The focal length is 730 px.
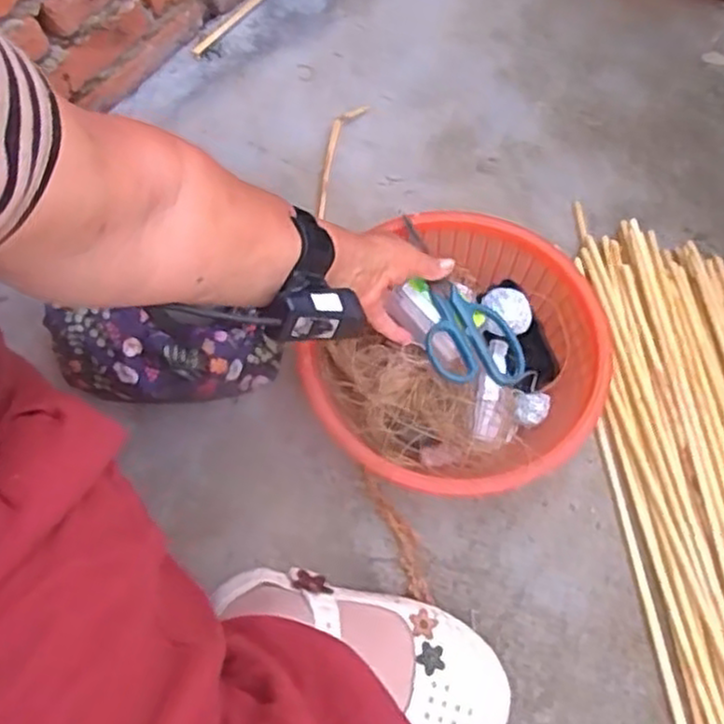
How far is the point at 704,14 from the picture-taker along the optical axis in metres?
0.958

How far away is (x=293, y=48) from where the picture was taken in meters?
0.944

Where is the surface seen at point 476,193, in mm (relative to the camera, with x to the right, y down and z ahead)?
(134, -199, 846)

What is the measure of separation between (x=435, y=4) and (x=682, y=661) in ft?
2.734

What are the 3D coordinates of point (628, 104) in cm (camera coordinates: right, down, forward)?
(33.0, -32.0, 88.5)

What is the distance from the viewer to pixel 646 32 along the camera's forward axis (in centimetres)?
93.3

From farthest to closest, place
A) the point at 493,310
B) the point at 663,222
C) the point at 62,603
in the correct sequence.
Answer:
the point at 663,222, the point at 493,310, the point at 62,603

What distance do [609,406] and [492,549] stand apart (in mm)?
176

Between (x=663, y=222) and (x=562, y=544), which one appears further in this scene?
(x=663, y=222)

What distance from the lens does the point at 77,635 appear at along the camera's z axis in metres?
0.305

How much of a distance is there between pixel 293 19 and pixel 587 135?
0.433 meters

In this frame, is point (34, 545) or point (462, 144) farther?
point (462, 144)

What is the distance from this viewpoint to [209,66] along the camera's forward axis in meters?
0.943

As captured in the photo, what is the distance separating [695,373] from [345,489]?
1.157 ft

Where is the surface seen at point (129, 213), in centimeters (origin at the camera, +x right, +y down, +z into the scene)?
(-11.4, -7.3, 35.0)

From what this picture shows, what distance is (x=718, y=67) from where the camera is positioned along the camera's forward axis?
902mm

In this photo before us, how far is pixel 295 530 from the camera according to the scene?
2.274 feet

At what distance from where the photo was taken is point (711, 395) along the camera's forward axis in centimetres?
70.2

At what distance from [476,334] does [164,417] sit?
32.6 cm

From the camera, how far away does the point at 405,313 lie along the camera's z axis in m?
0.684

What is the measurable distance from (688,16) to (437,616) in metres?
0.837

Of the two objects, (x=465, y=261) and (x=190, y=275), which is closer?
(x=190, y=275)

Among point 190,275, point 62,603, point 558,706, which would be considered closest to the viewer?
point 62,603
